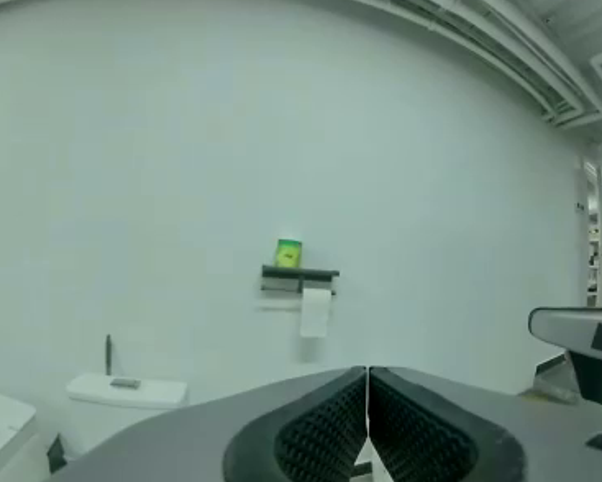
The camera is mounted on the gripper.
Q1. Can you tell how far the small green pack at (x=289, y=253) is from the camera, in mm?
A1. 930

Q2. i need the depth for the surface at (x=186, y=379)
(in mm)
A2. 933

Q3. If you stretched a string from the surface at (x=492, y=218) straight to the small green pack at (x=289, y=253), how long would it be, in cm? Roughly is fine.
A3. 123

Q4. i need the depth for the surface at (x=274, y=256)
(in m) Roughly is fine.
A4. 1.01

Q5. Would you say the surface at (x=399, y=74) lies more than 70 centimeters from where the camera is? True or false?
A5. true

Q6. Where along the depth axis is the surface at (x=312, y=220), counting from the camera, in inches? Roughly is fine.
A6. 41

